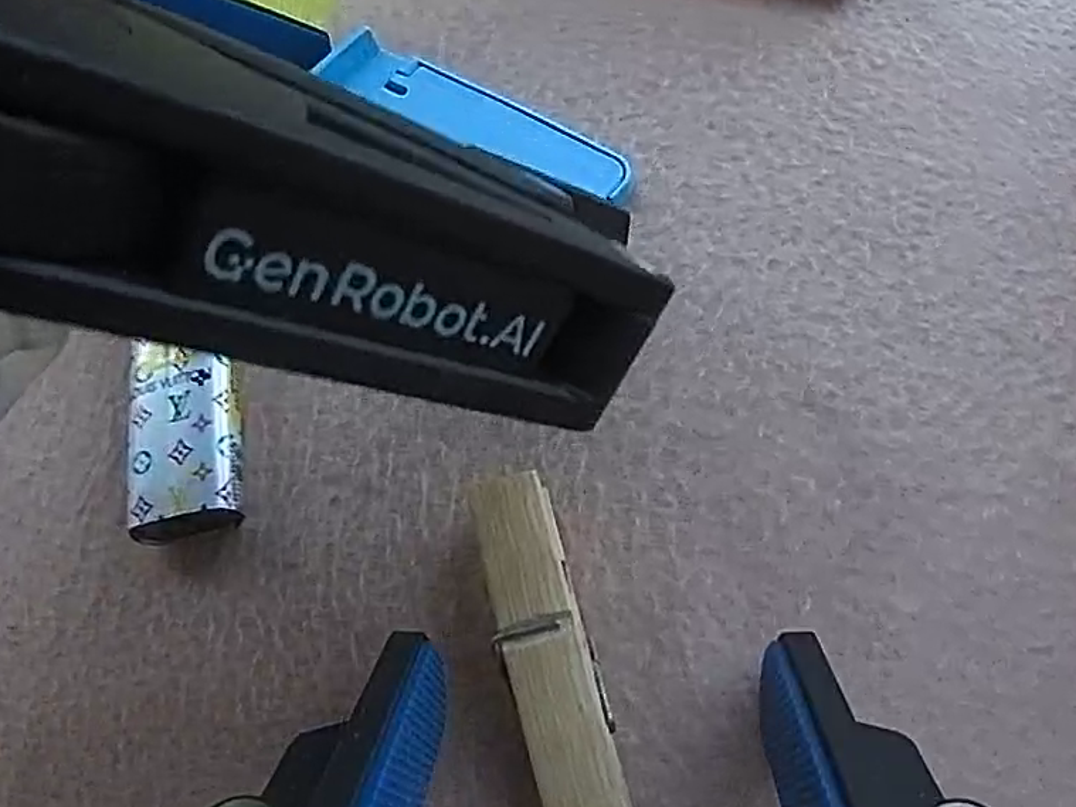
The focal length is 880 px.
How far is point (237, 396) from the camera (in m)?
0.151
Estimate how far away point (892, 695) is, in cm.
12.3
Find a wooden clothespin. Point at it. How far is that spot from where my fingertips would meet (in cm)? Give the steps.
Where the fingertips would meet: at (605, 672), depth ≈ 12.9 cm
Wooden clothespin: at (553, 664), depth ≈ 11.9 cm
Forward = object depth - fingertip depth = 11.9 - 12.9 = -1.0 cm
Right of the fingertips ≈ -0.7 cm
Down from the fingertips ≈ -0.4 cm
Straight-line distance = sqrt(forward^2 + right^2 + down^2) = sqrt((-1.0)^2 + (-0.7)^2 + (-0.4)^2) = 1.3 cm
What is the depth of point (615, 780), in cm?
11.3
